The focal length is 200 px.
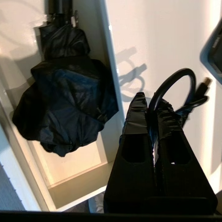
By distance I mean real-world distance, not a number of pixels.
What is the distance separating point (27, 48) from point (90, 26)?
0.11 meters

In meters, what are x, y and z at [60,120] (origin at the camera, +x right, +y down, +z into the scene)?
(-0.078, 0.015, 0.321)

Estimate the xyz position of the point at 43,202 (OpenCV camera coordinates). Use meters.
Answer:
(-0.113, 0.154, 0.345)

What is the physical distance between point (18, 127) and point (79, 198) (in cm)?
19.9

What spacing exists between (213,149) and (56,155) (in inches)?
14.06

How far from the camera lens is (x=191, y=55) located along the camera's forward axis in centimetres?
33.4

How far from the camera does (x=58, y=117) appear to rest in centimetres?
31.9

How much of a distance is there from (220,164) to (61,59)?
453 mm

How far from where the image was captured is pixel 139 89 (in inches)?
12.23

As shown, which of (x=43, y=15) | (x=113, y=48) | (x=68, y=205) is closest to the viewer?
(x=113, y=48)

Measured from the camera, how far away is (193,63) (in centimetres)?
34.2

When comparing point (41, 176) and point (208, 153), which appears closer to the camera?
point (41, 176)

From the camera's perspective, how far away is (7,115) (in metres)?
0.30

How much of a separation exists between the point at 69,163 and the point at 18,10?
0.995 feet

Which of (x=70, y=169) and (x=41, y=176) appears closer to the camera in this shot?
(x=41, y=176)

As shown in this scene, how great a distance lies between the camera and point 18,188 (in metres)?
0.29

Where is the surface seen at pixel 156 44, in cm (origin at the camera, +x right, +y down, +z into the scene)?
(6.9, -10.1, 29.7)

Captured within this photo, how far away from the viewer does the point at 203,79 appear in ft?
1.20

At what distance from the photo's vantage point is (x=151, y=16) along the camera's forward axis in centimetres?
27.9

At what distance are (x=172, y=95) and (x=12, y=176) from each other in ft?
0.91

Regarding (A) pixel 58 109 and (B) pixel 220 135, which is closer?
(A) pixel 58 109

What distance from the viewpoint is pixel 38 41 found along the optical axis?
34.6 centimetres

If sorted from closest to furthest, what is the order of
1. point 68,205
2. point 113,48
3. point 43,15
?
point 113,48 → point 43,15 → point 68,205
